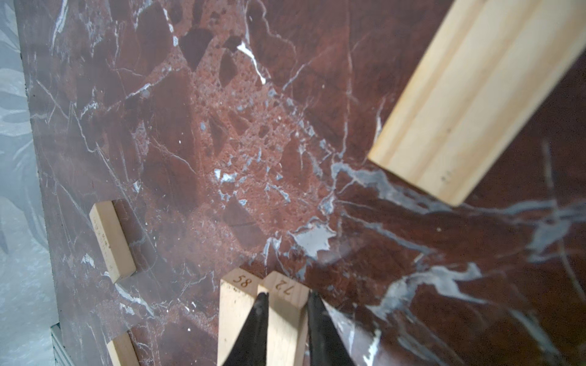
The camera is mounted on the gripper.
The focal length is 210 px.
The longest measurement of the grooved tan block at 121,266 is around 0.08 m.
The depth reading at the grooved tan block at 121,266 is 0.20 m.
